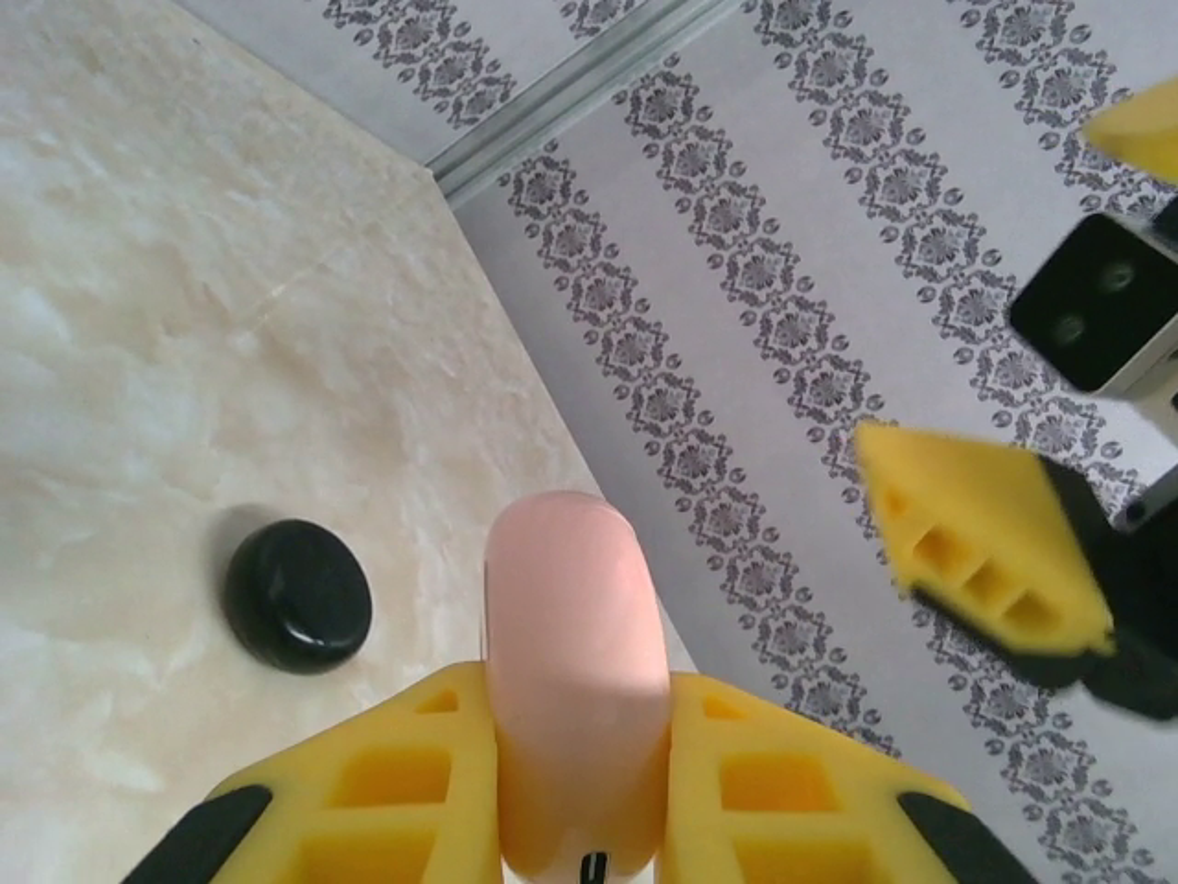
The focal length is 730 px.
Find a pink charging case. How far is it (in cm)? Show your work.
Pixel: (571, 627)
Opposite edges: (488, 695), (671, 677)
Size in pixels = √((671 - 488)² + (695 - 677)²) = 184 px
Actual size ≈ 2.0 cm
Depth = focal length · actual size / size in pixels = 730 · 2.0 / 184 = 7.9 cm
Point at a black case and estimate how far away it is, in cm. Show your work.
Pixel: (299, 592)
Opposite edges: (262, 529), (331, 668)
Size in pixels = √((331 - 262)² + (668 - 529)²) = 155 px
Actual size ≈ 4.6 cm
Depth = focal length · actual size / size in pixels = 730 · 4.6 / 155 = 21.7 cm
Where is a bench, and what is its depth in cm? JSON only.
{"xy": [166, 279], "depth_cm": 26.0}
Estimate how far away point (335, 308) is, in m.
0.362
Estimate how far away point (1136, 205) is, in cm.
55.3
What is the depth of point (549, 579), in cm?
7.9
